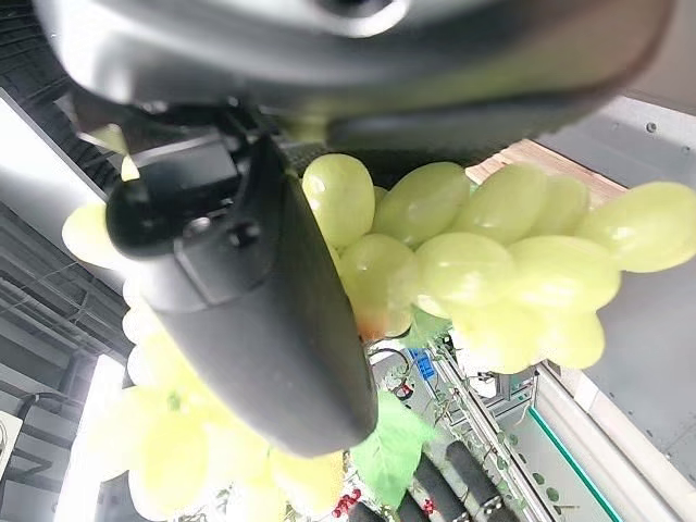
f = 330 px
depth offset point (653, 134) relative to point (642, 260) (cm) = 31.9
point (256, 69) range from camera (cm) = 4.4
farther item, point (467, 137) vs point (170, 491) = point (170, 491)
